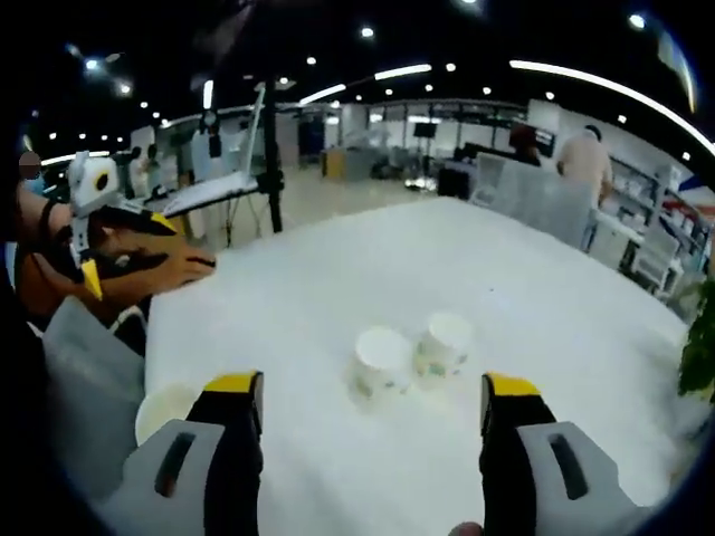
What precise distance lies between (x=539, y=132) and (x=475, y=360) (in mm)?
2940

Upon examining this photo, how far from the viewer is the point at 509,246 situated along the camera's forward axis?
24.47 inches

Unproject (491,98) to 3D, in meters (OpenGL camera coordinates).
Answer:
(2.700, 3.852, -3.703)

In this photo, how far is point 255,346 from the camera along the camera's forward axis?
0.953ft

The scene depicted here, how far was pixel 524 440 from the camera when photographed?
1.94 inches

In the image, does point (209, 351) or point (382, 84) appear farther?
point (382, 84)

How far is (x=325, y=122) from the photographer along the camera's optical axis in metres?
4.847

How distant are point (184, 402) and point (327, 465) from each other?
191 mm

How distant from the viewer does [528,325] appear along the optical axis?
336mm

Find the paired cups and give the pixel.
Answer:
(415, 352)

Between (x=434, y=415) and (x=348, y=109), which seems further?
(x=348, y=109)

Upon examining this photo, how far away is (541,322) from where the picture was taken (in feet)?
1.119

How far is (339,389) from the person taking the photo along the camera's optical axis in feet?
0.813

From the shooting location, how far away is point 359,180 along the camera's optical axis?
196.90 inches

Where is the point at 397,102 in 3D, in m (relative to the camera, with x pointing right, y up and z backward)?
(0.657, 4.014, -4.539)

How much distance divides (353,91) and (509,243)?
19.041 ft

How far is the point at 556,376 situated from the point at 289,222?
324.1 cm

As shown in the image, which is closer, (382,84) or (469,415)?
(469,415)
